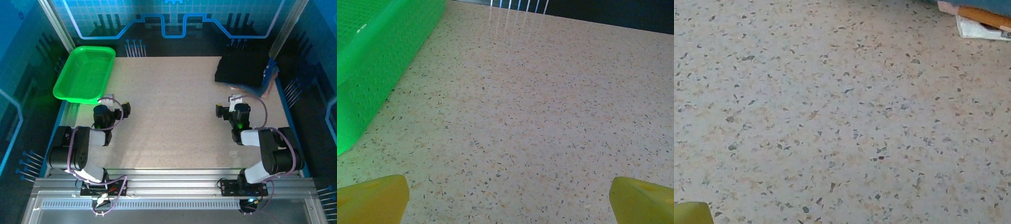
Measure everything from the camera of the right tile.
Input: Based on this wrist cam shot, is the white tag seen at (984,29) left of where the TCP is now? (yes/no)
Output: no
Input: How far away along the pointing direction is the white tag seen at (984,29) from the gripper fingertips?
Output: 15.7 cm
